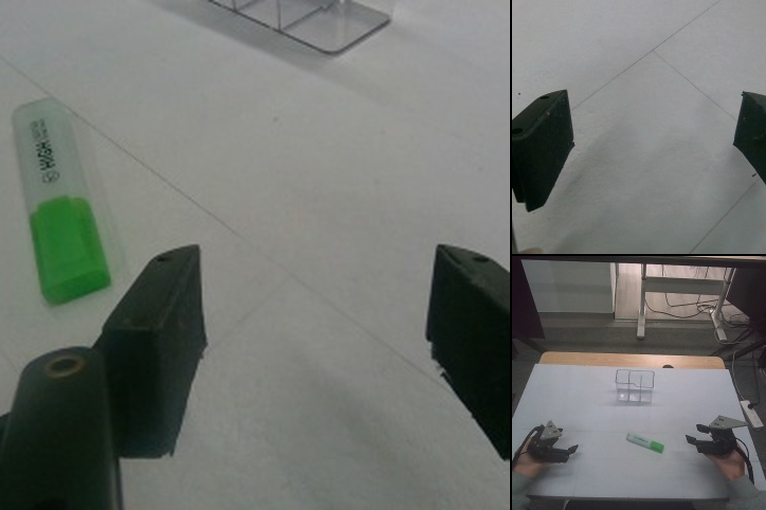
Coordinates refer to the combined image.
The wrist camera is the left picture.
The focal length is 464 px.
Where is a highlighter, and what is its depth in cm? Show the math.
Location: (58, 198)
Edge pixels: (25, 206), (88, 195)
Apparent size = √((88 − 25)² + (206 − 195)²) = 64 px
Real size ≈ 2.5 cm
Depth = focal length × real size / apparent size = 464 × 2.5 / 64 = 18.1 cm
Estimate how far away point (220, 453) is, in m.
0.139
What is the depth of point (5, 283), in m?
0.181
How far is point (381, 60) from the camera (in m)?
0.258
